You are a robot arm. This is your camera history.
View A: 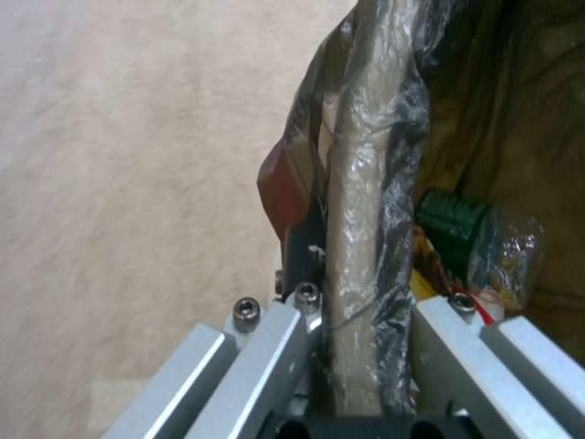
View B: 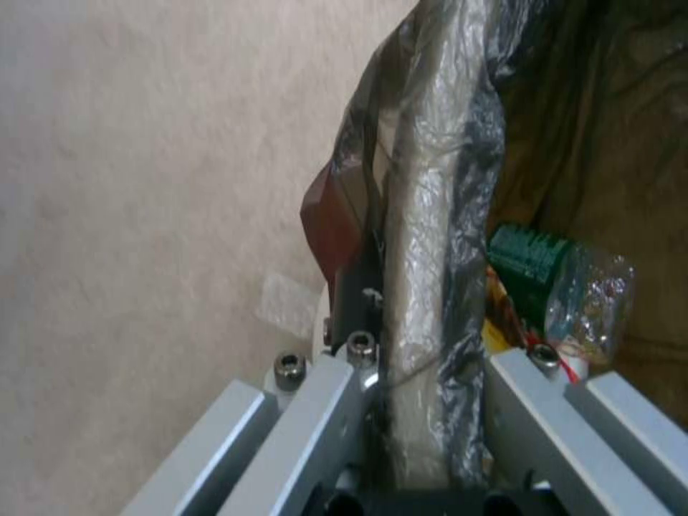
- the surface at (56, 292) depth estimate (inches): 16.3
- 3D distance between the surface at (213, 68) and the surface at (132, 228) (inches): 8.6
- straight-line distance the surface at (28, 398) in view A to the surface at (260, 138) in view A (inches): 20.2
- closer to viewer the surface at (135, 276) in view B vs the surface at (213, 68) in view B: surface at (135, 276) in view B
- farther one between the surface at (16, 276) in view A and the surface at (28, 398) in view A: surface at (16, 276) in view A
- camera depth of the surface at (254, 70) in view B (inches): 20.9
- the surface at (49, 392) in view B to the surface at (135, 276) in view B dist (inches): 5.0
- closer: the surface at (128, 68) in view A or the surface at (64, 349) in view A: surface at (64, 349) in view A
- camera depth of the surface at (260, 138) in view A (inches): 25.9
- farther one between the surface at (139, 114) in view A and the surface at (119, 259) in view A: surface at (139, 114) in view A
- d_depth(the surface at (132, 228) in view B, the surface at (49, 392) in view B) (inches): 2.3
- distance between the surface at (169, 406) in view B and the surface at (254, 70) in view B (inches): 14.8
